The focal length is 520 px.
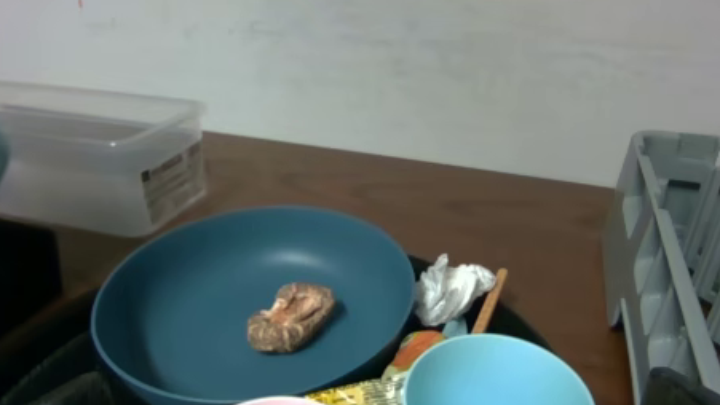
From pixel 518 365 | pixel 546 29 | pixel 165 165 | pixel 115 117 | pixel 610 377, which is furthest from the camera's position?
pixel 115 117

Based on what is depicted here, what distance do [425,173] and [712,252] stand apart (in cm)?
31.3

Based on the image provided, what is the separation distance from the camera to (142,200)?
18.48 inches

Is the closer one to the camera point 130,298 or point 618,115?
point 130,298

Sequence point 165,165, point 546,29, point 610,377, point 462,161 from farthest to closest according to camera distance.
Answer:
1. point 462,161
2. point 546,29
3. point 165,165
4. point 610,377

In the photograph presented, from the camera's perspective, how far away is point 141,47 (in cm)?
73.8

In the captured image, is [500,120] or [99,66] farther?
[99,66]

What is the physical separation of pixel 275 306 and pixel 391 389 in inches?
4.88

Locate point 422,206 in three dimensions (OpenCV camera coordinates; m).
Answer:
(0.066, 0.004, 0.542)

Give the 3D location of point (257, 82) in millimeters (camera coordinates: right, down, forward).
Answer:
(-133, -158, 692)

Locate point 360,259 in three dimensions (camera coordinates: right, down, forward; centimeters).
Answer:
(0.0, 4.3, 39.5)

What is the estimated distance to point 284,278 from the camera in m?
0.408

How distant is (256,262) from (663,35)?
438 millimetres

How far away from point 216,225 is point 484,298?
212 mm

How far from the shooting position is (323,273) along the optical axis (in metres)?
0.407

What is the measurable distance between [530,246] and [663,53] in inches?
9.29

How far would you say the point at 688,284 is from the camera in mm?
244

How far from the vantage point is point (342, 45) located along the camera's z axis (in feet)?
2.050

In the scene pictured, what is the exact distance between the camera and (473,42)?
1.855 feet

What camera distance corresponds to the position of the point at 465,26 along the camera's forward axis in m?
0.563

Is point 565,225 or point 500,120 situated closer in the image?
point 565,225

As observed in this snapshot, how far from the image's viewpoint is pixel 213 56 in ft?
2.298

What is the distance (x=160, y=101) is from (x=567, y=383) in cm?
48.0
